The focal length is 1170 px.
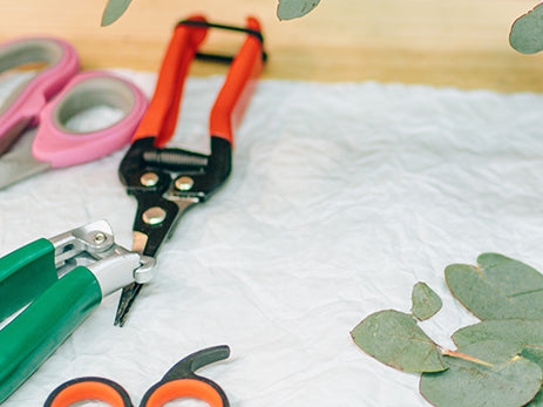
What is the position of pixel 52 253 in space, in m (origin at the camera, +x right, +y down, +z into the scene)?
(-0.11, 0.03, 0.66)

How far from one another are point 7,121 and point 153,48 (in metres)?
0.14

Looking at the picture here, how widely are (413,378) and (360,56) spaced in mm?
313

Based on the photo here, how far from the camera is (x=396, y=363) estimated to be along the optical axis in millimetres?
603

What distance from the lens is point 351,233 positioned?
27.6 inches

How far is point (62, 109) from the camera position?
0.80m

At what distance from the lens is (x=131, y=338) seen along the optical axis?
0.65 metres

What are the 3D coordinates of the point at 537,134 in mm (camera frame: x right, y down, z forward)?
(179, -46, 765)

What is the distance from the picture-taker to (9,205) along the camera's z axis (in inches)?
29.5

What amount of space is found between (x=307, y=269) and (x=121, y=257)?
103 millimetres

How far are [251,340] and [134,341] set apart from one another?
0.20ft

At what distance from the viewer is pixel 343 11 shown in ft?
2.91

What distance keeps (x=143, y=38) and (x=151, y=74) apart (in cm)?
4

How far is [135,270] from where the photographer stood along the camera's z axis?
2.18ft

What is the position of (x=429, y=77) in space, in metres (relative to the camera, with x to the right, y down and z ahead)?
(0.11, -0.09, 0.83)

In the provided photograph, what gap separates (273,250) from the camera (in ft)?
2.28

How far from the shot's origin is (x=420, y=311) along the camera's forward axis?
62cm
